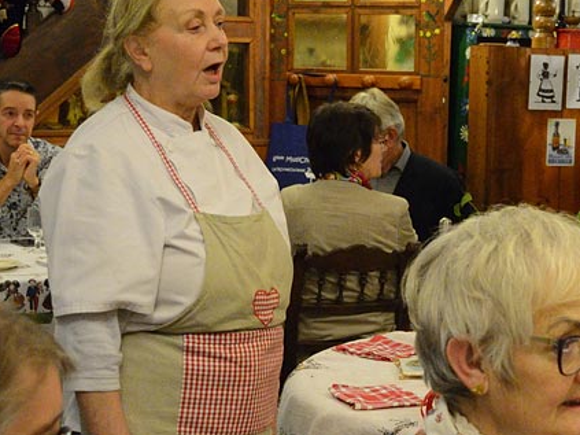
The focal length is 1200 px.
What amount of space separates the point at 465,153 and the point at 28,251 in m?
4.69

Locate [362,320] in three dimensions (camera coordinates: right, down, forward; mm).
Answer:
(236, 334, 3898)

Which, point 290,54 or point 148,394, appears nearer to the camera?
point 148,394

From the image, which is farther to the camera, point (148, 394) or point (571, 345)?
point (148, 394)

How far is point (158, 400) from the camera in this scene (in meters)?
2.41

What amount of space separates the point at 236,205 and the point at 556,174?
6840mm

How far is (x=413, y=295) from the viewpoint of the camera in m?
1.75

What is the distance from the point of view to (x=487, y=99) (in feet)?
28.3

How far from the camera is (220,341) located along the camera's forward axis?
7.99 ft

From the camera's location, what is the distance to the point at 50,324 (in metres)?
4.08

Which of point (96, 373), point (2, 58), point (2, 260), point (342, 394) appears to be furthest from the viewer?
point (2, 58)

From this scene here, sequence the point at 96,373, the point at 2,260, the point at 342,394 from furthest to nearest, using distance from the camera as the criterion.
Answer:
1. the point at 2,260
2. the point at 342,394
3. the point at 96,373

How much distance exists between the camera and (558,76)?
29.0 feet

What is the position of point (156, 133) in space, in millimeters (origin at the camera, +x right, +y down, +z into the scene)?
(-260, -165, 2434)

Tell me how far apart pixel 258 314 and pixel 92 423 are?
0.39 meters

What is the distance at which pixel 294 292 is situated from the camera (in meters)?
3.64

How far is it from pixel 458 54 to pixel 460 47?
0.05 m

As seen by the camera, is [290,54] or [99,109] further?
[290,54]

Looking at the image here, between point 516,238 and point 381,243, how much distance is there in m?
2.43

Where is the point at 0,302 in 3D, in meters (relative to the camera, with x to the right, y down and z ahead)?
(-0.33, 0.10, 1.44)

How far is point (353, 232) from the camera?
13.2 feet

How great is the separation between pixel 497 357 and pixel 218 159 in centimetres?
105

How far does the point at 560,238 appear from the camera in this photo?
1637 mm
